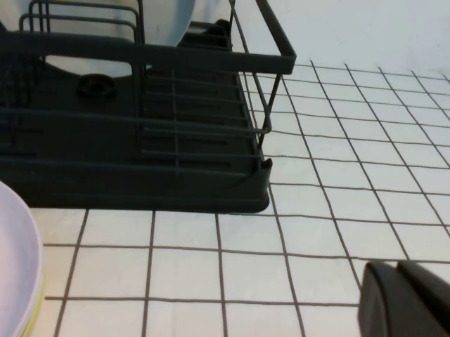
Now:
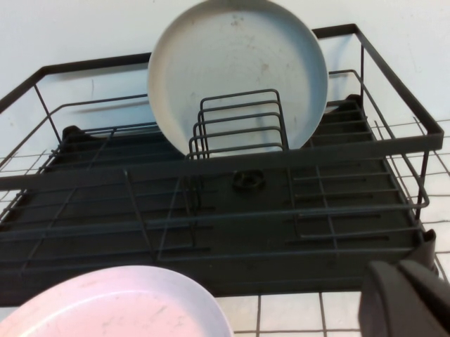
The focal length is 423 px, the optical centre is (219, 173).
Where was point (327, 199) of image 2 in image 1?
[177, 118]
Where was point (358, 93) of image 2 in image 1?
[228, 19]
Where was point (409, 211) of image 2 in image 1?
[253, 140]
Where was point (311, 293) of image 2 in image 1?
[145, 210]
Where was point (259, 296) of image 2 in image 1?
[86, 210]
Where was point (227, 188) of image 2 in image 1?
[69, 92]
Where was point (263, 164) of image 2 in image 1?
[104, 55]
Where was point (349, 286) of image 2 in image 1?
[186, 206]
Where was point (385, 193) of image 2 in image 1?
[235, 121]
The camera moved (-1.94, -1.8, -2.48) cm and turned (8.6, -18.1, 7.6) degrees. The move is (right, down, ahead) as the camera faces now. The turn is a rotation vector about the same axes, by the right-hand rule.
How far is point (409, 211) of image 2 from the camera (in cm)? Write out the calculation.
Match in image 1: (253, 140)
Lens distortion: small
With the camera's turn undone = (253, 140) rotated by (-8.6, 18.1, -7.6) degrees = (395, 190)
Disparity in y = 190 - 211 = -21 px
Pixels from centre = 190 - 173 = 17 px
Depth = (focal length × move down - pixels from centre × move ahead) / disparity = (423 × (-1.8) - 17 × (-2.48)) / (-21) = (-761.4 - (-42.16)) / (-21) = -719.24 / (-21) = 34.2 cm
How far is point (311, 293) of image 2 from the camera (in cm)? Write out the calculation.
Match in image 1: (145, 210)
Lens distortion: small
With the camera's turn undone = (145, 210) rotated by (-8.6, 18.1, -7.6) degrees = (290, 276)
Disparity in x = 290 - 311 = -21 px
Pixels from centre = 290 - 219 = 71 px
Depth = (focal length × move right - pixels from centre × move ahead) / disparity = (423 × (-1.94) - 71 × (-2.48)) / (-21) = (-820.62 - (-176.08)) / (-21) = -644.54 / (-21) = 30.7 cm
